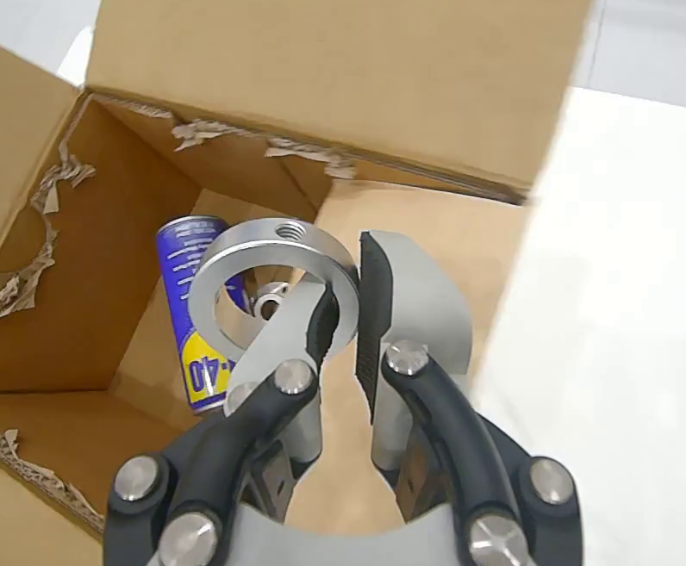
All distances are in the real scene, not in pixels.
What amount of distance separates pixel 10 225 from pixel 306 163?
201 millimetres

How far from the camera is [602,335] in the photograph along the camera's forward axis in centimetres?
32.7

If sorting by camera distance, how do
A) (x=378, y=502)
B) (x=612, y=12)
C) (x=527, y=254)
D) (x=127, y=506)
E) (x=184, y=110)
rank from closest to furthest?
(x=127, y=506) → (x=378, y=502) → (x=184, y=110) → (x=527, y=254) → (x=612, y=12)

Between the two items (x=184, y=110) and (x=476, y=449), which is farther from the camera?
(x=184, y=110)

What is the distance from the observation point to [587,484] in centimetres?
31.2

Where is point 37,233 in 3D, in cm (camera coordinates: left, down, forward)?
(21.5, -3.2, 29.8)

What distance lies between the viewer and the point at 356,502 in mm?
203

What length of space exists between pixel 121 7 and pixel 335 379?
0.939 feet

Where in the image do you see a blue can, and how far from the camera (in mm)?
(183, 254), 353 mm

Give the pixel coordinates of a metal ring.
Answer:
(251, 245)

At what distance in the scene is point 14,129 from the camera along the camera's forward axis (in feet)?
0.886

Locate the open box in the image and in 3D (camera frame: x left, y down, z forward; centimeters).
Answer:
(338, 45), at (0.3, -13.1, 22.5)

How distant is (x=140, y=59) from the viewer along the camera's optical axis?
27.0 centimetres

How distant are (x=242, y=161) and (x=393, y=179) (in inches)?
4.99

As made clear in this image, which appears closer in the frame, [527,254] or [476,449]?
[476,449]

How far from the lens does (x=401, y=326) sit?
9.2 cm

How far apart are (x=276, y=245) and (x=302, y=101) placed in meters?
0.140

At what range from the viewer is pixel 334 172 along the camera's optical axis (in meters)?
0.241

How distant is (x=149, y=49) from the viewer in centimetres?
26.7

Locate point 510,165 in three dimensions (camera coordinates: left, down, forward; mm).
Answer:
(-83, -54, 197)
